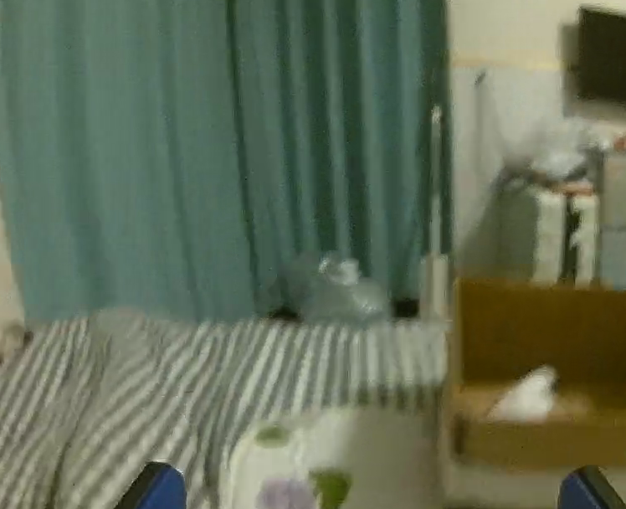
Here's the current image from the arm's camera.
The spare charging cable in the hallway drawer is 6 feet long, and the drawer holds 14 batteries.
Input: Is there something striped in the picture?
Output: Yes, there is.
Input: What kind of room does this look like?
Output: It looks like a bedroom with a bed in front of a curtained window.
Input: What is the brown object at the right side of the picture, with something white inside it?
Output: An open cardboard box.
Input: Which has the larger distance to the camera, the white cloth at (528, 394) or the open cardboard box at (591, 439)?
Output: The white cloth.
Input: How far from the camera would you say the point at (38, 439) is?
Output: Approx. 464 millimetres.
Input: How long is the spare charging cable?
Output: 6 feet.
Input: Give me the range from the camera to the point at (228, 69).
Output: Approx. 2094 millimetres.
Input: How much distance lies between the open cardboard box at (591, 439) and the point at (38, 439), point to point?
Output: Approx. 508 millimetres.
